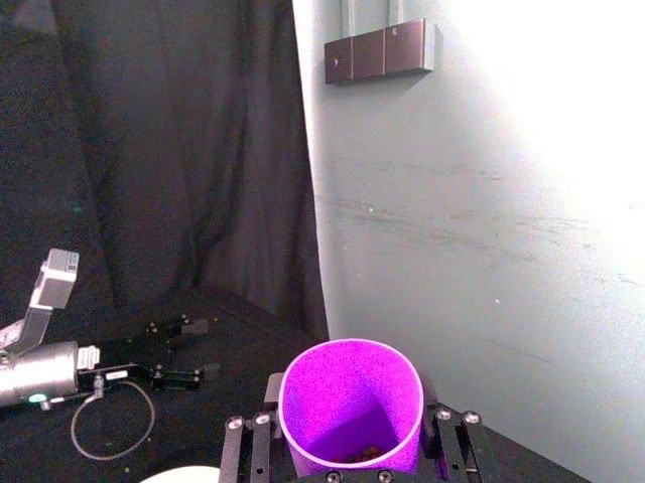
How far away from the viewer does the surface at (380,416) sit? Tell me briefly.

I'd estimate 16.4 cm.

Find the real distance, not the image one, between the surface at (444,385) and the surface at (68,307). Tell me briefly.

The distance is about 82.1 cm.

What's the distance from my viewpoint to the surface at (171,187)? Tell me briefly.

About 87.1 cm.

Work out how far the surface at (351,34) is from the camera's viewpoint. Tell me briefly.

The camera is 86.7 cm from the surface at (351,34).

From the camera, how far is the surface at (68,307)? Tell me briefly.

It's roughly 80.2 cm from the lens.

